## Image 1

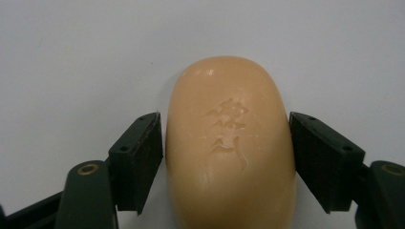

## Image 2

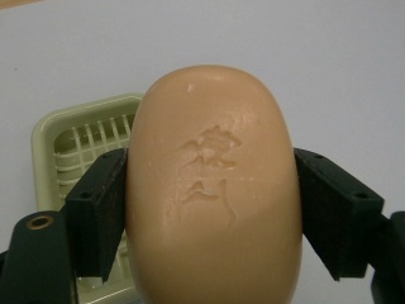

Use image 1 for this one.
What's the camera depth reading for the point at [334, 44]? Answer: 13 centimeters
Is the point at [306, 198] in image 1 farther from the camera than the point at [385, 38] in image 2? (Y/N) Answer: N
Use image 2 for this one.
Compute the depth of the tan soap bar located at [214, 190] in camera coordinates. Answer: 8 centimeters
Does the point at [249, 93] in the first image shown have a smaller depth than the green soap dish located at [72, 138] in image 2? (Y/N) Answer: Y
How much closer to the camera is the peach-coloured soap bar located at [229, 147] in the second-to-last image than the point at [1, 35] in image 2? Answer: 17 centimeters
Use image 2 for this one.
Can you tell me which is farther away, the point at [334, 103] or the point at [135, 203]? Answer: the point at [334, 103]
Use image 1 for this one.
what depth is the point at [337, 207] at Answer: 7 centimeters
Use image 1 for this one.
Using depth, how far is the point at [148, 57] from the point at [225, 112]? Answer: 8 centimeters
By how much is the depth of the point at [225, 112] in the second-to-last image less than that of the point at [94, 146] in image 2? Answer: 10 centimeters
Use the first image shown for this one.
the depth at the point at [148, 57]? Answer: 13 centimeters
